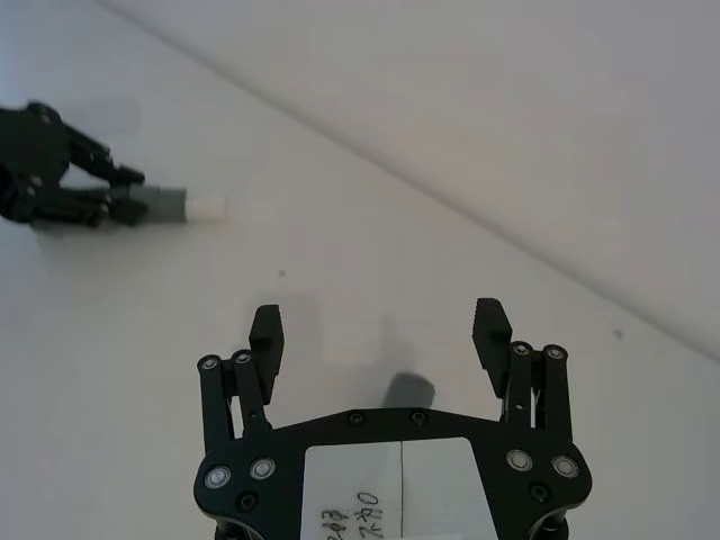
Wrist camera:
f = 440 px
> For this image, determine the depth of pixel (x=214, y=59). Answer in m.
Along the camera's viewing axis, pixel (x=214, y=59) is 0.466 metres out.
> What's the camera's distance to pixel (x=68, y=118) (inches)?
Pixel (x=68, y=118) is at a depth of 15.0 inches.
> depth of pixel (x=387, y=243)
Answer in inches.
Measured from the camera, pixel (x=387, y=243) is 14.6 inches away.
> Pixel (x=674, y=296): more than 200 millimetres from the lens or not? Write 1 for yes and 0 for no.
1
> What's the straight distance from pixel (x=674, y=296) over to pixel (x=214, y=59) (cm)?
The actual distance between pixel (x=674, y=296) and pixel (x=214, y=59) is close to 48.9 centimetres.
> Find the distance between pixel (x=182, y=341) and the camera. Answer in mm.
Pixel (x=182, y=341) is at a depth of 279 millimetres.
